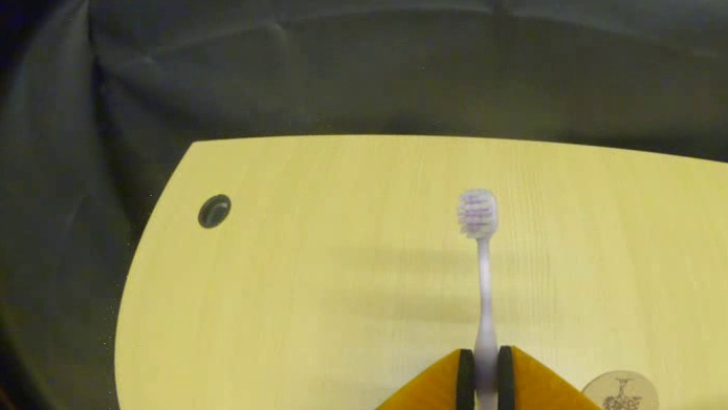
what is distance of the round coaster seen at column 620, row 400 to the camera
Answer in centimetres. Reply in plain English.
About 21.0cm.
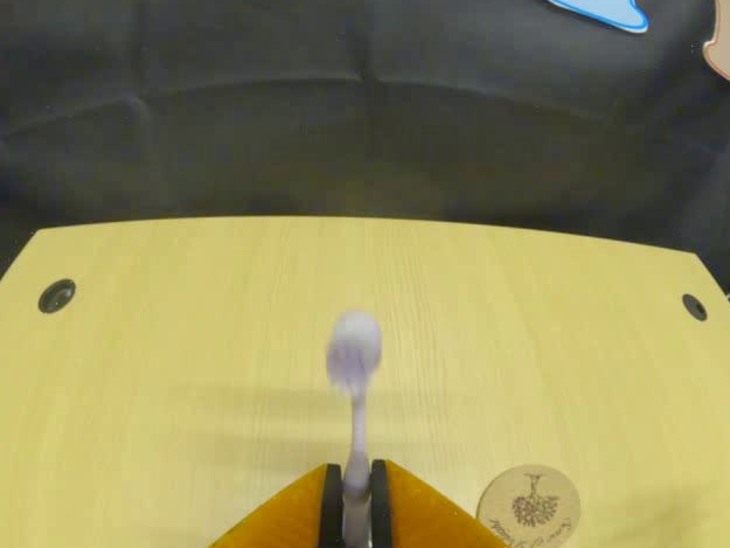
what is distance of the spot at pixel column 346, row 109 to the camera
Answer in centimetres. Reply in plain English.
About 46.4cm.
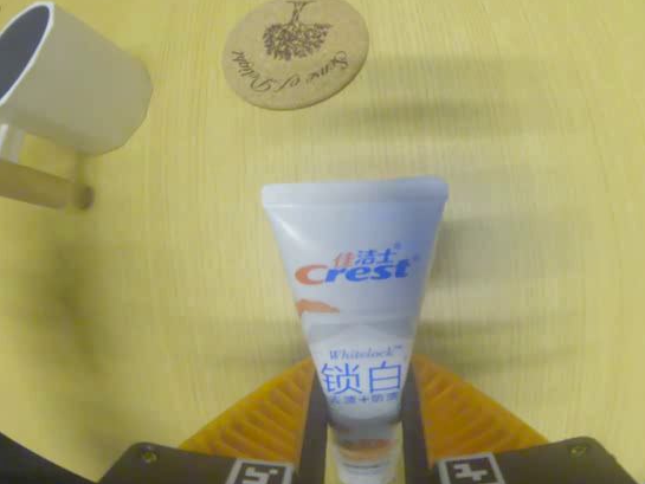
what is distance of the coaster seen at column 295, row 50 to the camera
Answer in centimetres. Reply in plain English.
About 21.4cm.
